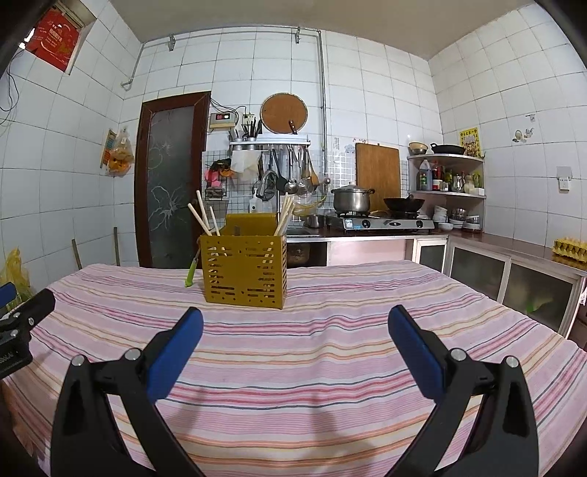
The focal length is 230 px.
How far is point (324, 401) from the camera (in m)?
0.177
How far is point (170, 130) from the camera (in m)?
1.495
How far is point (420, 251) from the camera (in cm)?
131.3
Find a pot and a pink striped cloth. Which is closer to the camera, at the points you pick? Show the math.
Pot: pixel (351, 197), depth: about 136.3 cm
Pink striped cloth: pixel (308, 388), depth: about 19.6 cm
Compare the depths: 19.6 < 136.3
Closer: pink striped cloth
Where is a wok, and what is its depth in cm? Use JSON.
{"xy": [408, 204], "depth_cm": 139.8}
